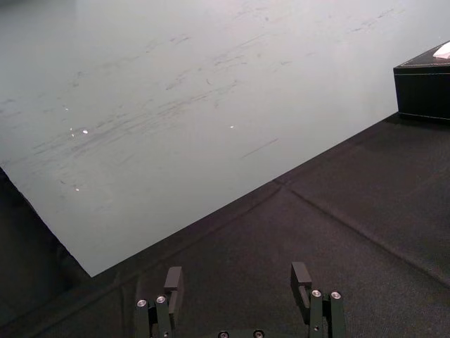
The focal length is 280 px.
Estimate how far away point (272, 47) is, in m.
0.68
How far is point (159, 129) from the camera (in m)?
0.66
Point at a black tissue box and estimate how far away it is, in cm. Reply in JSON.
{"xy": [425, 91], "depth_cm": 46.6}
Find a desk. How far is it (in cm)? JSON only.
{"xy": [365, 176], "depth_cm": 44.9}
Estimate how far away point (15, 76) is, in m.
0.56
